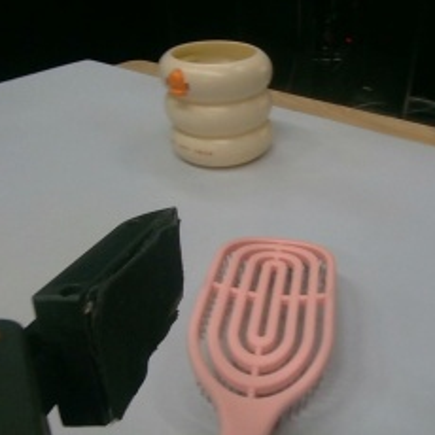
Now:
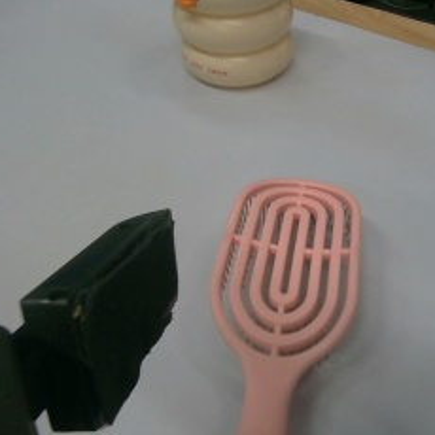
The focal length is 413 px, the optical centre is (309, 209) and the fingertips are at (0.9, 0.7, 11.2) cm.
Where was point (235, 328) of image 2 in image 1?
[213, 372]
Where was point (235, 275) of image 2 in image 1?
[214, 319]
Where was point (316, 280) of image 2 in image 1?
[293, 323]
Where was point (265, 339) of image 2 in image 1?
[242, 381]
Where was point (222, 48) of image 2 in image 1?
[207, 131]
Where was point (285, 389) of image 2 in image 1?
[261, 429]
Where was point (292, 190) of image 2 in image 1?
[270, 246]
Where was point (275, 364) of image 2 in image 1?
[251, 405]
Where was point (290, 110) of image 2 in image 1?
[269, 185]
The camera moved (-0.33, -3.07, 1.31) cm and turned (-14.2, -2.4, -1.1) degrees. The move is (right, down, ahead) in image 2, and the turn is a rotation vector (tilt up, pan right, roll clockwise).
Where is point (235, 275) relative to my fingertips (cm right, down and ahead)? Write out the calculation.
In image 1: (214, 319)
Lens distortion: small
With the camera's turn undone = (214, 319) rotated by (14.2, 2.4, 1.1) degrees = (234, 212)
Disparity in y = 212 − 275 = -63 px
Pixels from centre = 212 − 209 = 3 px
Depth = (focal length × move down − pixels from centre × move ahead) / disparity = (413 × (-3.07) − 3 × 1.31) / (-63) = (-1267.91 − 3.93) / (-63) = -1271.84 / (-63) = 20.2 cm
Right of the camera = (x − centre x) × depth / focal length = (235 − 309) × 20.2 / 413 = -3.6 cm
Down from the camera = (y − centre y) × depth / focal length = (275 − 209) × 20.2 / 413 = 3.2 cm
From the fingertips = (right, down, depth) − fingertips = (-3.6, 3.2, 20.2) − (0.9, 0.7, 11.2) = (-4.5, 2.5, 9.0) cm
Is that point where the fingertips would close? no
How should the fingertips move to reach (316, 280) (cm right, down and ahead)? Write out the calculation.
In image 1: (293, 323)
Lens distortion: small
With the camera's turn undone = (293, 323) rotated by (14.2, 2.4, 1.1) degrees = (310, 218)
Disparity in y = 218 − 280 = -62 px
Pixels from centre = 218 − 209 = 9 px
Depth = (focal length × move down − pixels from centre × move ahead) / disparity = (413 × (-3.07) − 9 × 1.31) / (-62) = (-1267.91 − 11.79) / (-62) = -1279.7 / (-62) = 20.6 cm
Right of the camera = (x − centre x) × depth / focal length = (316 − 309) × 20.6 / 413 = 0.3 cm
Down from the camera = (y − centre y) × depth / focal length = (280 − 209) × 20.6 / 413 = 3.5 cm
From the fingertips = (right, down, depth) − fingertips = (0.3, 3.5, 20.6) − (0.9, 0.7, 11.2) = (-0.6, 2.8, 9.4) cm
Is that point where the fingertips would close? no
